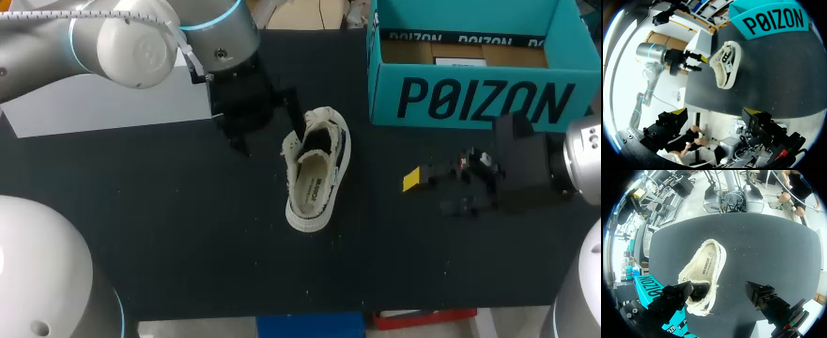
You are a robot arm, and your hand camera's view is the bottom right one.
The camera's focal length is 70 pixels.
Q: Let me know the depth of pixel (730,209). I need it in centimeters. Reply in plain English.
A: The depth is 83.8cm.
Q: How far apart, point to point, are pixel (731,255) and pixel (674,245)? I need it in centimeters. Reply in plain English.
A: Around 25.6cm, point to point.
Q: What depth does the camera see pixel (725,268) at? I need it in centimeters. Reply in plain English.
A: 22.4cm.
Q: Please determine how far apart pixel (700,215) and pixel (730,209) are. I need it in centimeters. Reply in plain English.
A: Just about 54.9cm.
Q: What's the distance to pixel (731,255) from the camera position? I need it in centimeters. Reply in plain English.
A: Roughly 22.2cm.
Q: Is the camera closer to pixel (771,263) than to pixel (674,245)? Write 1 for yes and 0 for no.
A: 1
